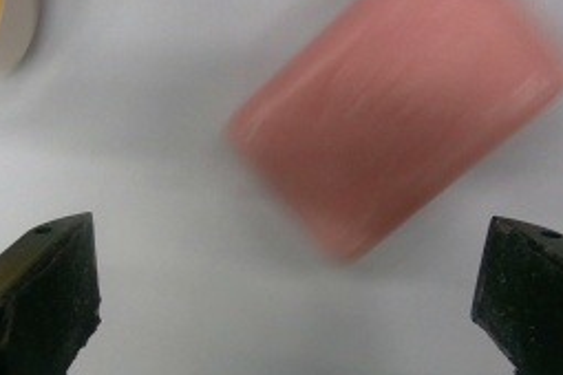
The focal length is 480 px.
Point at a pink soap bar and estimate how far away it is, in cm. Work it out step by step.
Location: (398, 98)
Endpoints: (334, 22), (463, 171)
Size in pixels = sqrt((463 - 334)^2 + (171 - 22)^2) = 197 px
Physical size: about 4.9 cm
Distance from the camera = focal length * physical size / size in pixels = 480 * 4.9 / 197 = 11.9 cm
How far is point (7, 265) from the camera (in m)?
0.075
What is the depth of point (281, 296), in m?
0.159
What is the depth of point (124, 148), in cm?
16.0
